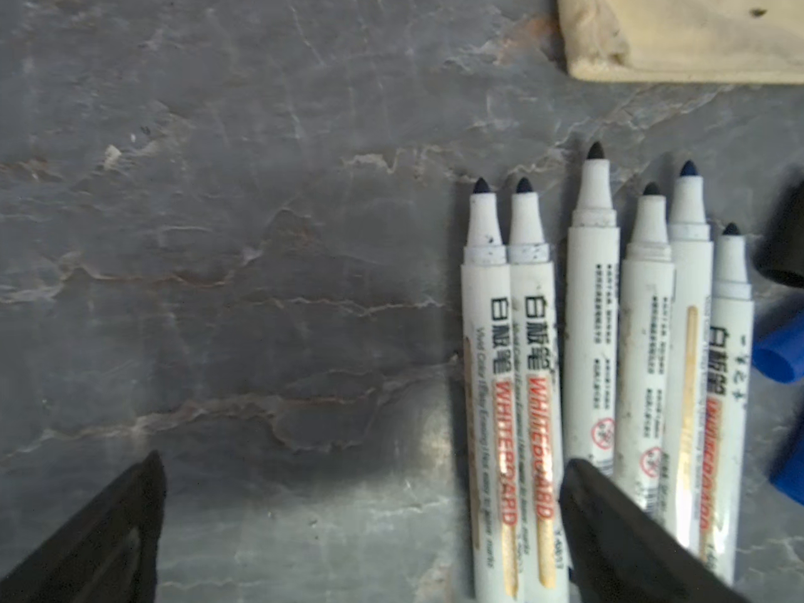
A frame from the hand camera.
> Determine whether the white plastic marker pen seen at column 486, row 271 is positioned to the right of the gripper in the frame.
Yes.
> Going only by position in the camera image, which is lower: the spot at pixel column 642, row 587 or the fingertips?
The spot at pixel column 642, row 587.
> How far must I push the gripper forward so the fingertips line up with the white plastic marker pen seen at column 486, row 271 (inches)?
1.7 in.
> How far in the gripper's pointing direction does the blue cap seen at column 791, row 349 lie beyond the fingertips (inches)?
1.8 in.
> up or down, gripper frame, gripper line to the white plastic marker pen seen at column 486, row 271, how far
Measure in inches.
Up by 1.1 in.
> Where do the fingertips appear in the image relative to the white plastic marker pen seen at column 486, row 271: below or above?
Below.
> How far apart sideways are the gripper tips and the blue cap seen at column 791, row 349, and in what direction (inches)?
Right by 5.7 in.
